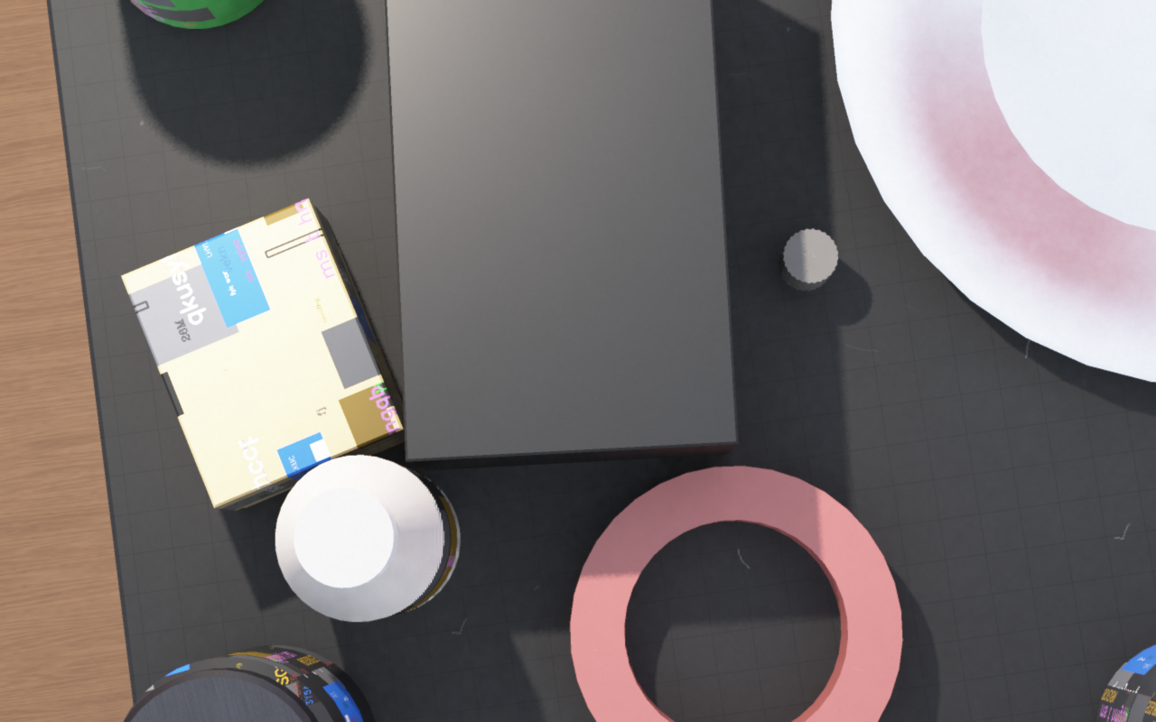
depth at the bottle @ (366, 539) = 0.660 m
distance between the spot at pixel (579, 230) and the spot at pixel (154, 258) = 0.171 m
the cap @ (808, 260) depth (from camera) = 0.759 m
